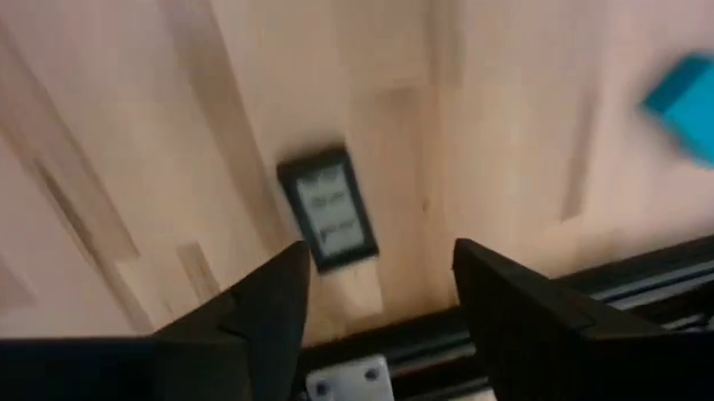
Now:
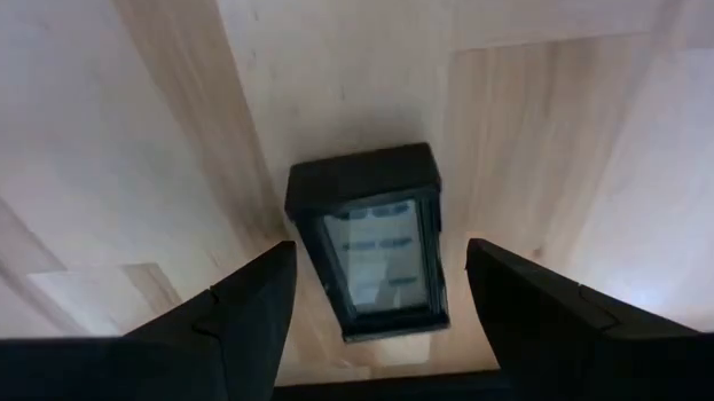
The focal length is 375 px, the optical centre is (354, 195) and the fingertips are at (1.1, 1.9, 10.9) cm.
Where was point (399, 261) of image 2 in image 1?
[341, 208]
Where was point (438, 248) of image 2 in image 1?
[360, 197]
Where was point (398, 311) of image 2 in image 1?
[347, 247]
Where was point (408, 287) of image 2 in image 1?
[350, 227]
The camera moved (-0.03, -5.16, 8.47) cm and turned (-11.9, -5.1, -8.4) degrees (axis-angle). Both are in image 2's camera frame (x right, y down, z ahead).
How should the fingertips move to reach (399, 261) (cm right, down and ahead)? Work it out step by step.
Match in image 1: (341, 208)
Lens distortion: small
With the camera's turn undone = (341, 208) rotated by (11.9, 5.1, 8.4) degrees = (378, 130)
Disparity in y = 130 - 261 = -131 px
Pixels from centre = 130 - 195 = -65 px
Depth = (focal length * move down - pixels from centre * move ahead) / disparity = (375 * (-5.16) - (-65) * 8.47) / (-131) = (-1935 - (-550.55)) / (-131) = -1384.45 / (-131) = 10.6 cm
Right of the camera = (x - centre x) * depth / focal length = (399 - 354) * 10.6 / 375 = 1.3 cm
Down from the camera = (y - centre y) * depth / focal length = (261 - 195) * 10.6 / 375 = 1.9 cm
From the fingertips = (right, down, depth) - fingertips = (1.3, 1.9, 10.6) - (1.1, 1.9, 10.9) = (0.2, 0.0, -0.3) cm
Between the fingers? yes
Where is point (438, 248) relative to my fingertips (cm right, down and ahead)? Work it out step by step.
Match in image 1: (360, 197)
Lens distortion: small
With the camera's turn undone = (360, 197) rotated by (11.9, 5.1, 8.4) degrees = (399, 121)
Disparity in y = 121 - 248 = -127 px
Pixels from centre = 121 - 195 = -74 px
Depth = (focal length * move down - pixels from centre * move ahead) / disparity = (375 * (-5.16) - (-74) * 8.47) / (-127) = (-1935 - (-626.78)) / (-127) = -1308.22 / (-127) = 10.3 cm
Right of the camera = (x - centre x) * depth / focal length = (438 - 354) * 10.3 / 375 = 2.3 cm
Down from the camera = (y - centre y) * depth / focal length = (248 - 195) * 10.3 / 375 = 1.5 cm
From the fingertips = (right, down, depth) - fingertips = (2.3, 1.5, 10.3) - (1.1, 1.9, 10.9) = (1.2, -0.4, -0.6) cm
Between the fingers? yes
